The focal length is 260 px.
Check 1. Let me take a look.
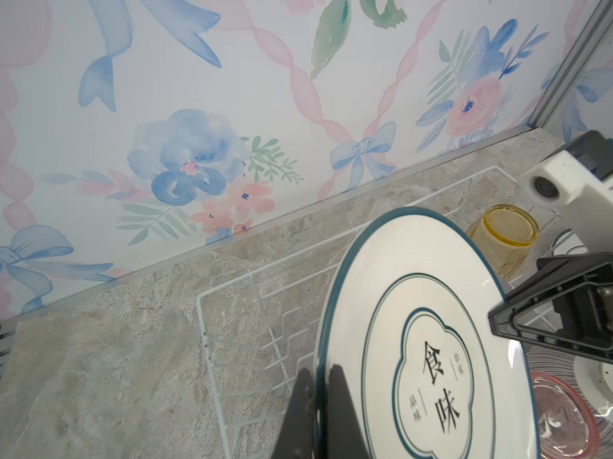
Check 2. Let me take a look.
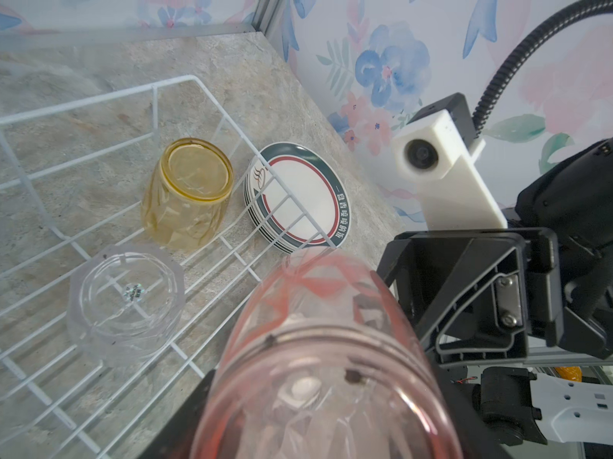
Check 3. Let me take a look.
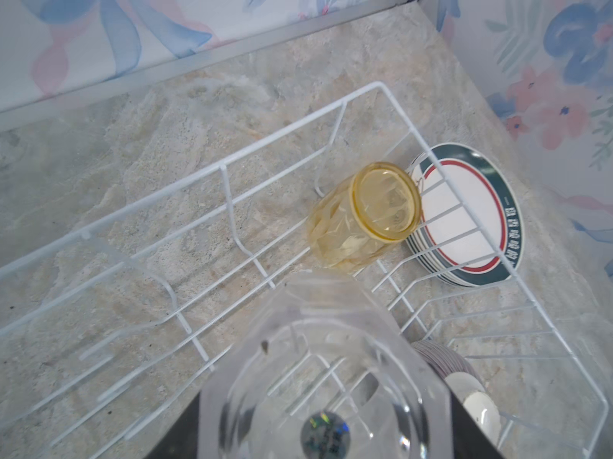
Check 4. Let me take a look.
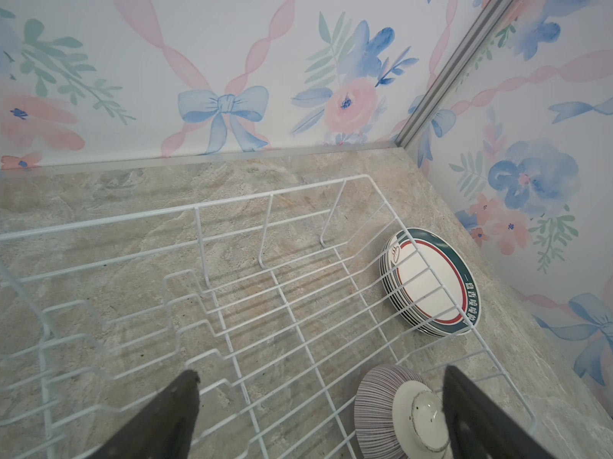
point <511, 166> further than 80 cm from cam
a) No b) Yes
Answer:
a
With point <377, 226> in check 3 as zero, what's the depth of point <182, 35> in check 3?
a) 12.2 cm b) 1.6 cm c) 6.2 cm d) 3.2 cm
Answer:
a
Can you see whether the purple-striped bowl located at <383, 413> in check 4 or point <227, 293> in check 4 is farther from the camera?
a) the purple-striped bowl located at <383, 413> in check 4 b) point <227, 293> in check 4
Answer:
b
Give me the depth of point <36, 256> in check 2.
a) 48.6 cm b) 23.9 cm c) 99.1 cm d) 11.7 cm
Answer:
b
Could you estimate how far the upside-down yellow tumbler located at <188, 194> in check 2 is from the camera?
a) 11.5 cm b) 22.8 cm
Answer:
b
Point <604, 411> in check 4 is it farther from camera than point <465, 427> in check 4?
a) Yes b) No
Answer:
a
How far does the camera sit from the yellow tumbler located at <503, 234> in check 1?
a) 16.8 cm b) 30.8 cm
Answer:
b
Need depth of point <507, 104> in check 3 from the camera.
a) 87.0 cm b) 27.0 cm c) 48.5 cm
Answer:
c
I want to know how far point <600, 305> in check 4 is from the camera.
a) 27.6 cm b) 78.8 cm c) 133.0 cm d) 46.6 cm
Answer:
d
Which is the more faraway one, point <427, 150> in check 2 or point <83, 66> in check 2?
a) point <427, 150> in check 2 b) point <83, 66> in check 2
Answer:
b
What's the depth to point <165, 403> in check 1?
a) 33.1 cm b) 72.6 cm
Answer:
a
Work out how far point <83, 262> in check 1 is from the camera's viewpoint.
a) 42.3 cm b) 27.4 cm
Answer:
a
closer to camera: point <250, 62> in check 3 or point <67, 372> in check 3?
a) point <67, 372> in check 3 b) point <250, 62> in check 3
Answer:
a
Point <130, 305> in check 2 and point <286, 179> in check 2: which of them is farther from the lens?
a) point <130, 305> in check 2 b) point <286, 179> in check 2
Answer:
b
